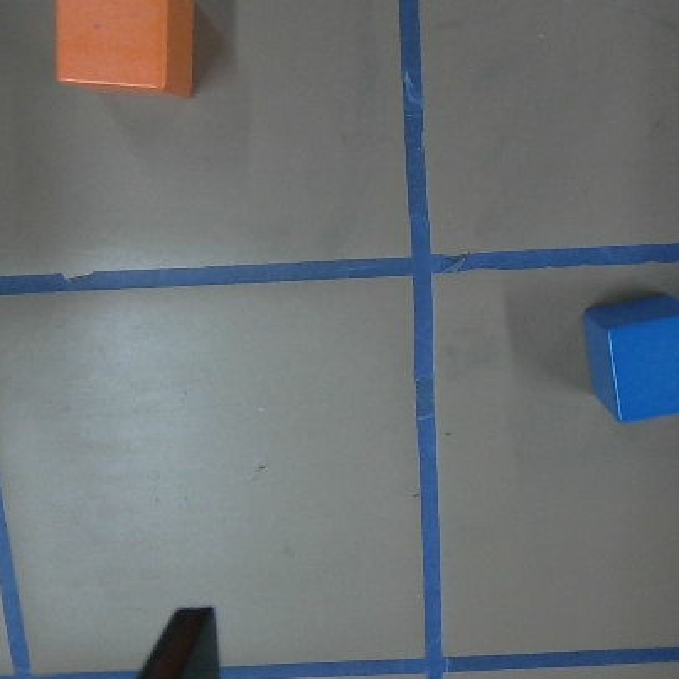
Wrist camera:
Which vertical way does the arm shift, in its camera's picture, to aim straight at the blue block? Use a full sentence.
Answer: To point straight at the blue block, the robot's hand shifts in its camera picture up.
In this picture, how far from the camera is the blue block? Use a full sentence.
Answer: Relative to the camera, the blue block sits at a depth of 37.3 cm.
